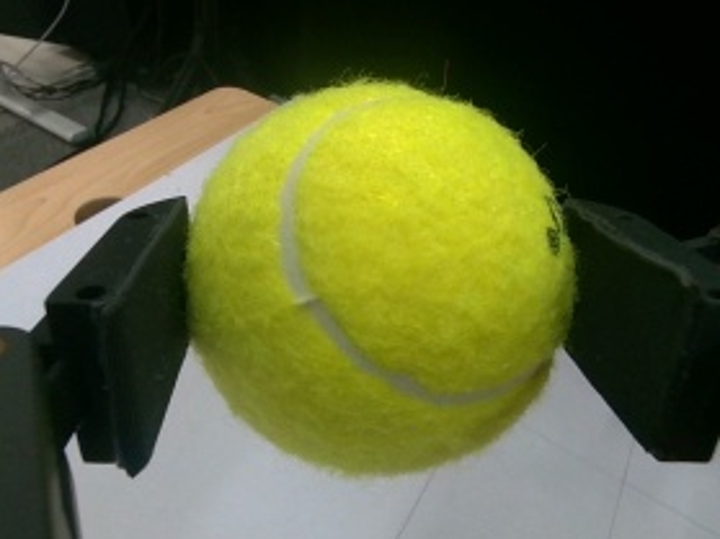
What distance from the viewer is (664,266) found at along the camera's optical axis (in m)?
0.079

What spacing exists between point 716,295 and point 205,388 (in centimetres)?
28.6

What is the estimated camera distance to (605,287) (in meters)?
0.090

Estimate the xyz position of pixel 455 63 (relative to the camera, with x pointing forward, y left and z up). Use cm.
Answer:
(114.5, -19.1, 41.4)

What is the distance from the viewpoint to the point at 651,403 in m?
0.080

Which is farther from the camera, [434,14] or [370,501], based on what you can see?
[434,14]

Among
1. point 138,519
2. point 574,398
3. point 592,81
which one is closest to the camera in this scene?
point 138,519

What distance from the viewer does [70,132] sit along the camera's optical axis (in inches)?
63.61

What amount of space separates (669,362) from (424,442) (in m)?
0.035

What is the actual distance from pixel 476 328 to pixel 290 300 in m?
0.023

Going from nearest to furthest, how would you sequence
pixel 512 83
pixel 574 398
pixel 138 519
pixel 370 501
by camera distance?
pixel 138 519
pixel 370 501
pixel 574 398
pixel 512 83

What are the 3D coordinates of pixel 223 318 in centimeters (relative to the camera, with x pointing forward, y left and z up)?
(7.4, 1.8, -0.7)

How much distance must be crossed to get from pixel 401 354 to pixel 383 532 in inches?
9.42

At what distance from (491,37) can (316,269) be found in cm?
112.2

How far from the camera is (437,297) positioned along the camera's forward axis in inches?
2.60

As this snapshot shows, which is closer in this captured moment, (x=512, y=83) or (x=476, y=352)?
(x=476, y=352)

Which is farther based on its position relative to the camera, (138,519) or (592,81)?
(592,81)

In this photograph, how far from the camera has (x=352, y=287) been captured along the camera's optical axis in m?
0.066

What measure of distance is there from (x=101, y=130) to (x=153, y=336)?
182.3 cm

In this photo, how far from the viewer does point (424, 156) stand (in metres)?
0.070

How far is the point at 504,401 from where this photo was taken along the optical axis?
74mm

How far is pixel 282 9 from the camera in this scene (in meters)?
1.372

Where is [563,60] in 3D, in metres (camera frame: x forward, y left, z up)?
(1.002, -0.355, 0.365)
